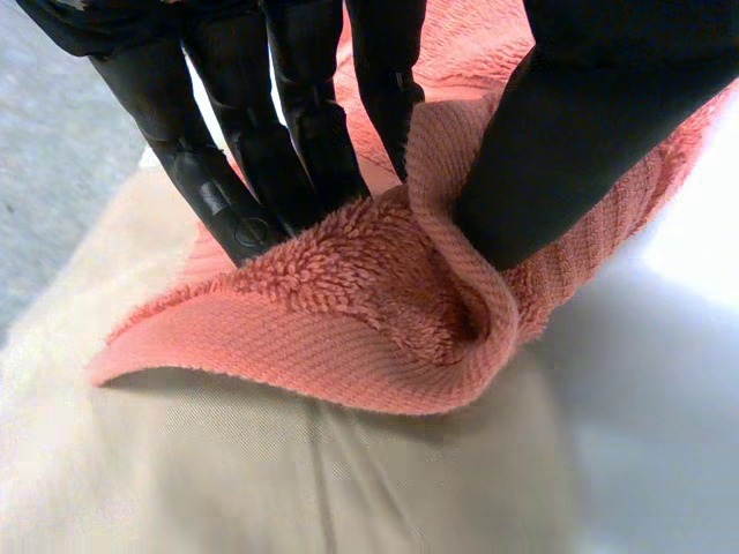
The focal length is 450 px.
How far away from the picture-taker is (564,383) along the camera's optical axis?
0.156 metres

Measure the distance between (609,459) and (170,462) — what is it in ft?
0.465

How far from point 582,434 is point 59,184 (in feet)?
1.922

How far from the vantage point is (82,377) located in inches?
6.92

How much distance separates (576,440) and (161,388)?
5.69 inches

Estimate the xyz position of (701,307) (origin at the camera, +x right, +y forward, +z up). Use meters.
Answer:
(0.115, 0.157, -0.009)

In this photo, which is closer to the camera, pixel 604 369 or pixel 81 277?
pixel 604 369

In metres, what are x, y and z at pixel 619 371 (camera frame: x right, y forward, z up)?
(0.085, 0.154, -0.031)

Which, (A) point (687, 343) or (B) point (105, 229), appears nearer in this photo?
(A) point (687, 343)

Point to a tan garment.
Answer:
(290, 473)

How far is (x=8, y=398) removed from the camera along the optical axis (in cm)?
19.1

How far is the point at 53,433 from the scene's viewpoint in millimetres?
164

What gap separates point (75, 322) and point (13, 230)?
39.8 cm

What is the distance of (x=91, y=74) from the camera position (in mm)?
516

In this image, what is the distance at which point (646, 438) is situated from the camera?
142 mm

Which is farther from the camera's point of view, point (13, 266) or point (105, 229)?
point (13, 266)

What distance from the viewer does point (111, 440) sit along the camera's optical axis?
0.156 m

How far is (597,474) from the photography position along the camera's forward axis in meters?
0.141
